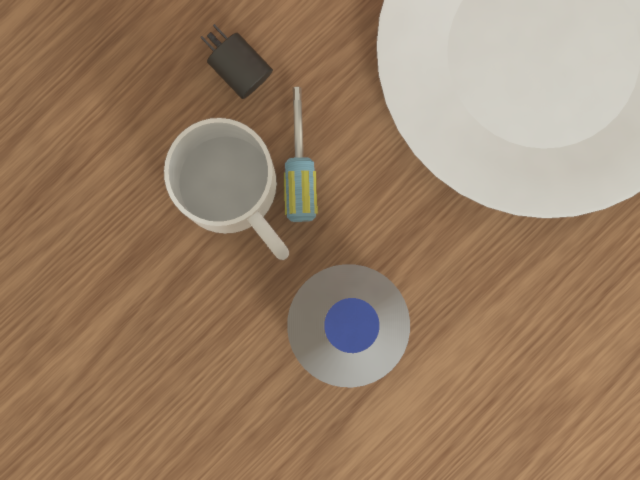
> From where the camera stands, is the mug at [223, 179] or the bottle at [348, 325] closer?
the bottle
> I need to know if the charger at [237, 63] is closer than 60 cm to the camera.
nope
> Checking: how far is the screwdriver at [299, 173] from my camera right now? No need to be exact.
~111 cm
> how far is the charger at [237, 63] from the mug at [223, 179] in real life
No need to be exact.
~9 cm
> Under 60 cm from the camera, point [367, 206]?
nope
